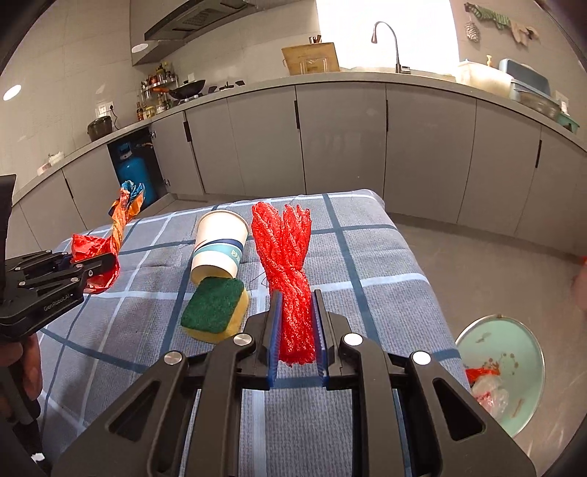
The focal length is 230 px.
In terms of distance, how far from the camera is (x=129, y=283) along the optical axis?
0.273 meters

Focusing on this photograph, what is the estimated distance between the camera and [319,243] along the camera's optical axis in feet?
1.009

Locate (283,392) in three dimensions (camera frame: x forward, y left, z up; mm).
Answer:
(156, 9, -124)

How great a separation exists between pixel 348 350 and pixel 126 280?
35.1 cm

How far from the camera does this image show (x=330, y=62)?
1097 mm

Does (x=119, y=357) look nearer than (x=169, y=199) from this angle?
Yes

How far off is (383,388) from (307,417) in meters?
0.129

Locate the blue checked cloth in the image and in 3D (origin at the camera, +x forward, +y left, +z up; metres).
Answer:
(367, 257), at (0.273, -0.091, -0.020)

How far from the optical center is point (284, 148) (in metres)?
1.145

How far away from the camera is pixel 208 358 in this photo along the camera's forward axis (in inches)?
2.55

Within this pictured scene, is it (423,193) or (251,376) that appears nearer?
(251,376)

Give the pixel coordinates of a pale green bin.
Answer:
(503, 367)

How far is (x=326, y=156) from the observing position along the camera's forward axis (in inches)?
42.43

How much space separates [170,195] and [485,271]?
2.324 meters

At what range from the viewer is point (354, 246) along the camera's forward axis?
0.294 m

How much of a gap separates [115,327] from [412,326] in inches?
13.68

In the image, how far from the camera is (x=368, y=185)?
42.63 inches

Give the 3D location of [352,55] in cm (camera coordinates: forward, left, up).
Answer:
(107.6, -38.3, 121.4)

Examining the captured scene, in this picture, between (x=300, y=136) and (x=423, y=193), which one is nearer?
(x=423, y=193)
